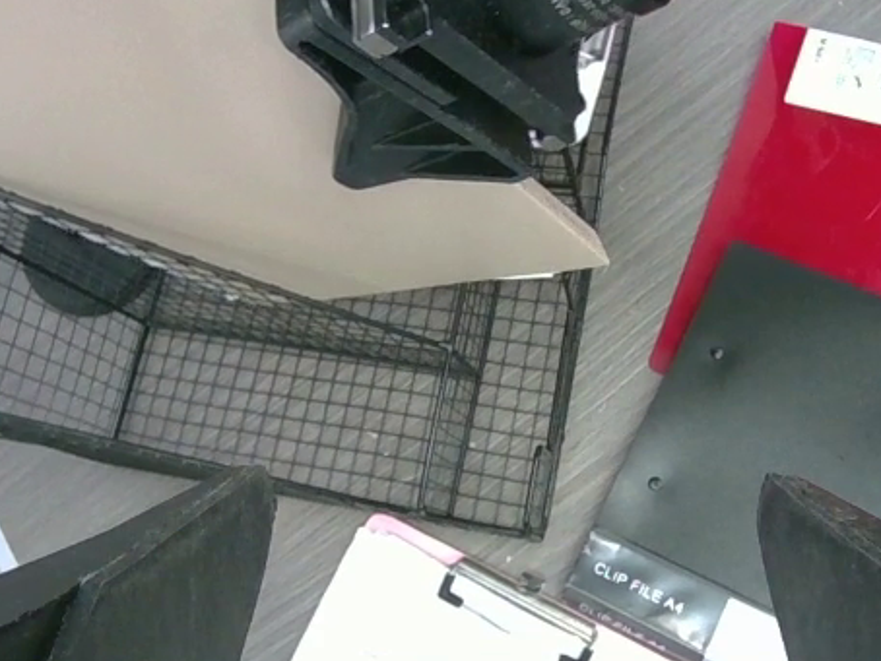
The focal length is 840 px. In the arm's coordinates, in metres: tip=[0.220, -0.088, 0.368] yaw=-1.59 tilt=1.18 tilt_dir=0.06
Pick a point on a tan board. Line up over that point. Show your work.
Tan board: at (32, 47)
Going straight down, the gripper lands at: (626, 586)
Offset right in the picture ≈ -0.157 m
Offset up in the picture ≈ 0.145 m
Picture right, in the arm's axes = (cos(yaw), sin(yaw)) = (cos(-1.59), sin(-1.59)) = (-0.019, -1.000)
Picture up, in the arm's axes = (-sin(yaw), cos(yaw)) = (1.000, -0.019)
Move = offset right · picture right + offset up · picture up = -0.157 · (-0.019, -1.000) + 0.145 · (1.000, -0.019) = (0.148, 0.154) m
New position = tip + move = (0.220, -0.088) + (0.148, 0.154) = (0.368, 0.066) m
Length of the move = √(0.148² + 0.154²) = 0.214 m
Lined up to begin with (within 0.02 m)? 0.214 ≥ 0.02, so no
